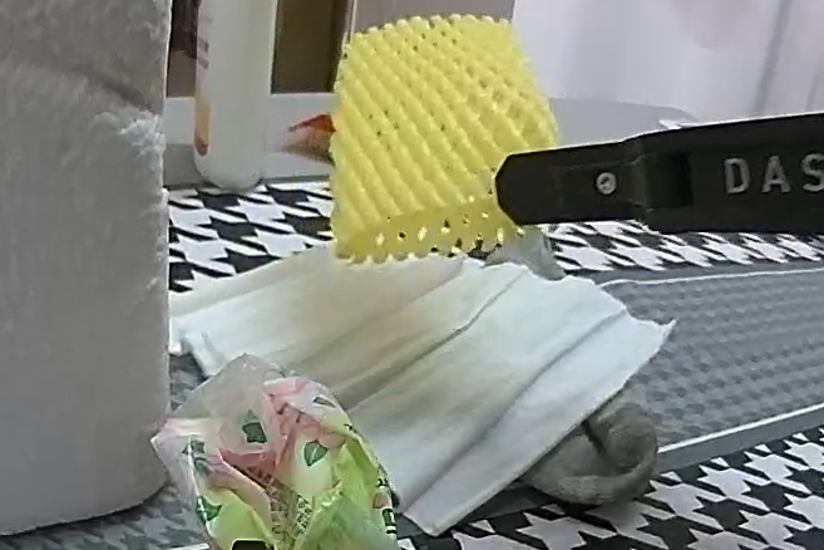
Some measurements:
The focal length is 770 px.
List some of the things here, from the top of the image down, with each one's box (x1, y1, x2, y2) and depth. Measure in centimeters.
1. yellow foam net: [332, 18, 559, 261], 22.6 cm
2. gray cloth: [524, 398, 658, 507], 21.9 cm

